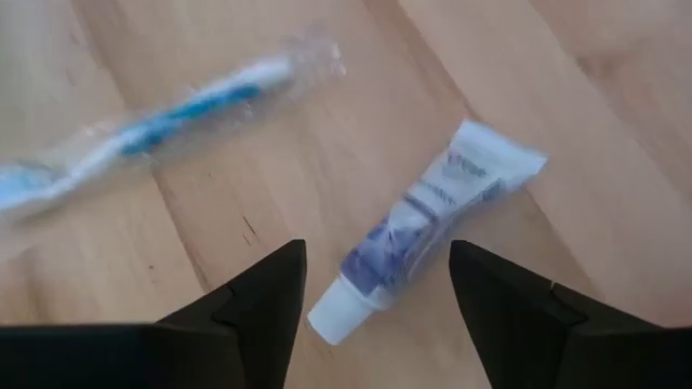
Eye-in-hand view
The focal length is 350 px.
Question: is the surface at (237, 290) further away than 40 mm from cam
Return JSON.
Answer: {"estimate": true}

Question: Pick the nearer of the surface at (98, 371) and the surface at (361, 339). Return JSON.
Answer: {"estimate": "surface at (98, 371)"}

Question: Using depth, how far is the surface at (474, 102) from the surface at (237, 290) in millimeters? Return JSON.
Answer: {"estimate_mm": 127}

